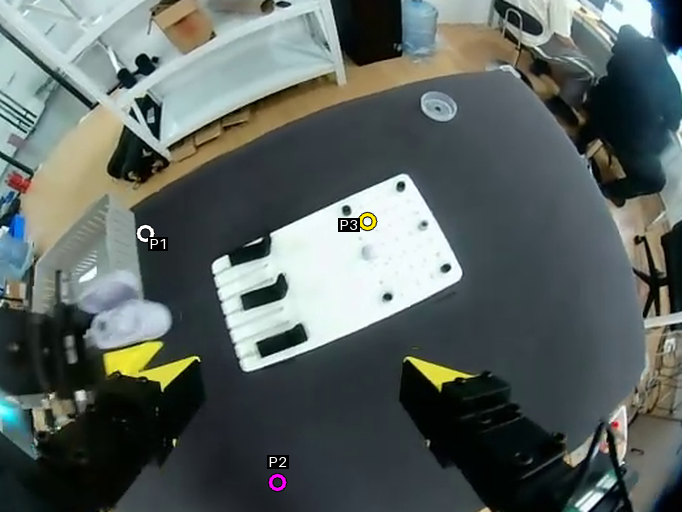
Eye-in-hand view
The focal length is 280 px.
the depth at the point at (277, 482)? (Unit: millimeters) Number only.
270
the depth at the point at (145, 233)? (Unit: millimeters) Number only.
398
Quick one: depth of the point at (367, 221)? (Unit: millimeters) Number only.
351
